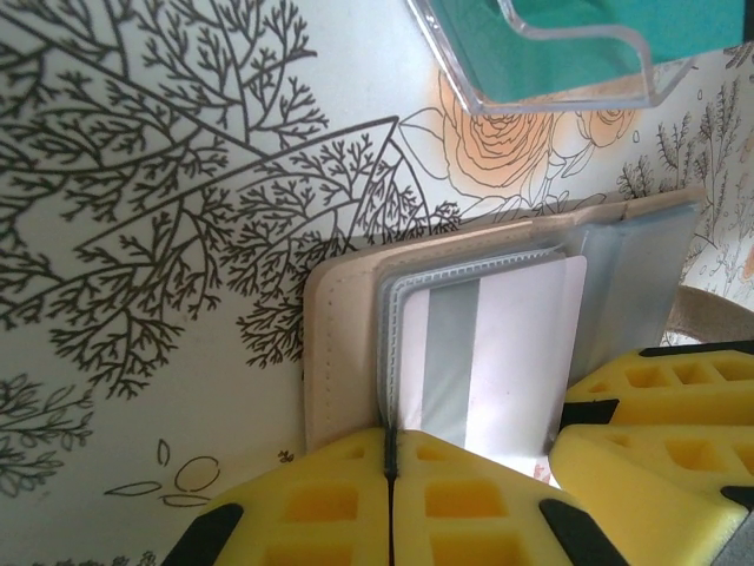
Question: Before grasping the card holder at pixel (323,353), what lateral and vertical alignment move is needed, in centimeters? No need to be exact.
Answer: left 1 cm and up 3 cm

